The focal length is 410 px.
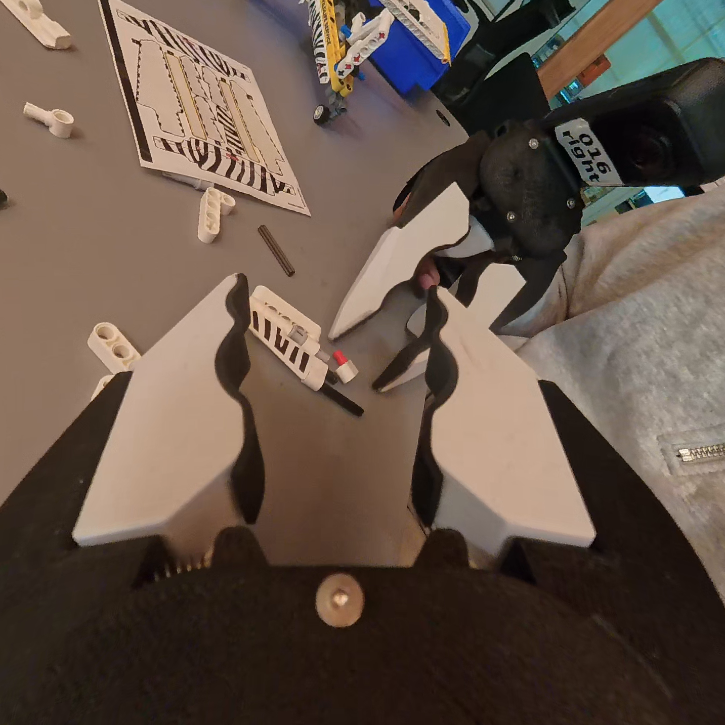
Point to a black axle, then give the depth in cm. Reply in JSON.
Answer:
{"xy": [276, 249], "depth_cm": 21.3}

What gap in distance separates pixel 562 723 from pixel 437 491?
3.4cm

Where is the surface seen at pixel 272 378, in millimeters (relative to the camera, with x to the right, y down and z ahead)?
(-40, 6, 179)

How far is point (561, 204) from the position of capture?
225 mm

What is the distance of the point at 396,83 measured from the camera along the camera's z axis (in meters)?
0.51

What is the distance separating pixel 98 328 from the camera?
130 mm

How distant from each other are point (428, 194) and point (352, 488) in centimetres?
14.6

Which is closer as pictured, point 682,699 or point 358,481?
point 682,699

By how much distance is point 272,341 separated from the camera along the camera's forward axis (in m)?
0.18

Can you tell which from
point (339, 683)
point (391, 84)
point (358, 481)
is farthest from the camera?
point (391, 84)

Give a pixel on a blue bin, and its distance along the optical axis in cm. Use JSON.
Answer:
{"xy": [414, 61], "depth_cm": 48.6}

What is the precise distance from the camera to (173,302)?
162 mm

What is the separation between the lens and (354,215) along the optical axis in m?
0.29

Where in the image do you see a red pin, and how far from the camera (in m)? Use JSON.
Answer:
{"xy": [342, 362], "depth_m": 0.207}

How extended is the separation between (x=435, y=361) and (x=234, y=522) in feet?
0.20

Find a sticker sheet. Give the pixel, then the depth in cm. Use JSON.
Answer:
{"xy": [197, 99], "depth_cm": 22.4}

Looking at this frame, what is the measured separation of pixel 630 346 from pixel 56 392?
1.061 feet

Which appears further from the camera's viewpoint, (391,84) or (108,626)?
(391,84)

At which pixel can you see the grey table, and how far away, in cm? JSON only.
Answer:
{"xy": [45, 309], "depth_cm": 12.8}

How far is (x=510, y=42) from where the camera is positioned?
1.81 meters

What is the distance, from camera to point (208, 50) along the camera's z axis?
0.26 m

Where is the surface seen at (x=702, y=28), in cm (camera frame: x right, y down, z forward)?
(365.9, -363.3, 420.4)
